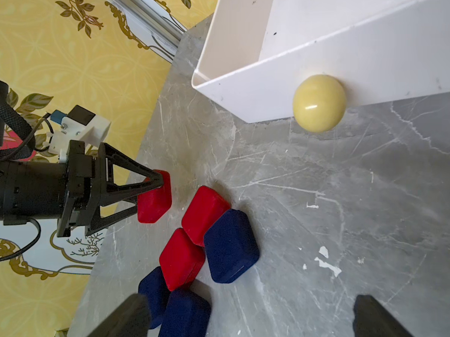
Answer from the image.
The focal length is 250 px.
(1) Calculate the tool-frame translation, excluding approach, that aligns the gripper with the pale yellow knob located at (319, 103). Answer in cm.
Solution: right: 3.6 cm / up: 5.6 cm
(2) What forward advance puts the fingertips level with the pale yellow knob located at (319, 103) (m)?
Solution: 0.066 m
